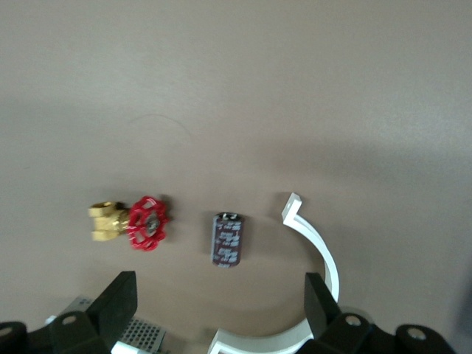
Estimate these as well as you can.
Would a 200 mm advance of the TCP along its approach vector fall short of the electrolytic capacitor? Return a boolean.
False
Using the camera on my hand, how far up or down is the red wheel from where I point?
16 mm up
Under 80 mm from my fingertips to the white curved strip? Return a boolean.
False
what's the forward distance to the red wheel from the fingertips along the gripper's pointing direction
Around 93 mm
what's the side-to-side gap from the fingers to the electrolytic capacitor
2 mm to the right
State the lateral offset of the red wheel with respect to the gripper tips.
77 mm to the left
